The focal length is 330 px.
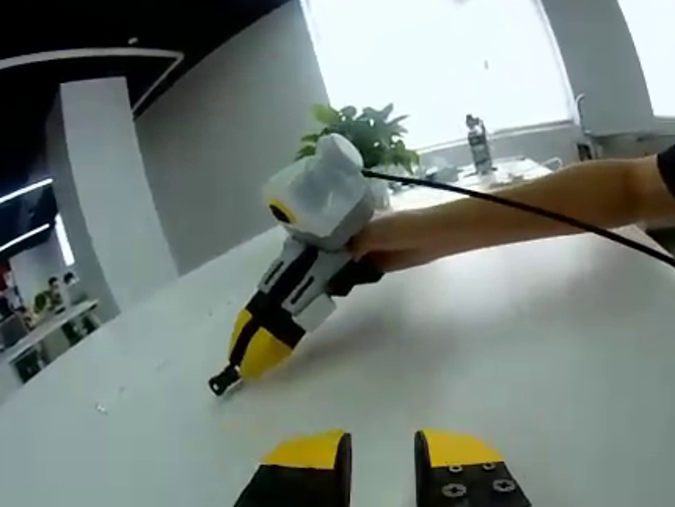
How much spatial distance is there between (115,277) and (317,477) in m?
2.766

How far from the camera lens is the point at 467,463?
7.5 cm

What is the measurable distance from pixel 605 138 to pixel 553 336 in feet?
7.266

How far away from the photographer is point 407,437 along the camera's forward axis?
0.528ft

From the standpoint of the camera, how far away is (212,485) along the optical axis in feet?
0.522

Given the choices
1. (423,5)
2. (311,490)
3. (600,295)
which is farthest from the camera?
(423,5)

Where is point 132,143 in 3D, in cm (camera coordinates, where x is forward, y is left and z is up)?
(245.3, 184.6, 100.1)

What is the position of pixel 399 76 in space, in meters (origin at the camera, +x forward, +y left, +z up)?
(2.111, -0.410, 1.276)

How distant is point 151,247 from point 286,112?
1580 millimetres

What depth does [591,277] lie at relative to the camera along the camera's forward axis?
0.240 metres

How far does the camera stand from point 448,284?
1.090 ft

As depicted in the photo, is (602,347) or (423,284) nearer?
(602,347)

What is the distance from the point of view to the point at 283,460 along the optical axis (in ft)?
0.275

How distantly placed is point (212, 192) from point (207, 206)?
0.489ft

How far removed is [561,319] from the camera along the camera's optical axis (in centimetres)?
20.5

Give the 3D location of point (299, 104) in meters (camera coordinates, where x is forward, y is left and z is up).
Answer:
(2.332, 0.308, 1.126)

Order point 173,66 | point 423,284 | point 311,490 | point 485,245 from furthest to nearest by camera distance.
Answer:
point 173,66 → point 423,284 → point 485,245 → point 311,490

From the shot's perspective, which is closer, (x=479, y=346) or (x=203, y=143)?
(x=479, y=346)

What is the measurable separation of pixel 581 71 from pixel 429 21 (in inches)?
43.63

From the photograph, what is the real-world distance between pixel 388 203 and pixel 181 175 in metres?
2.553

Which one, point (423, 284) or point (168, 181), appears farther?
point (168, 181)

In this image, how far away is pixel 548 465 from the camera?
106 mm

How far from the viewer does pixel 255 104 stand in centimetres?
243.7
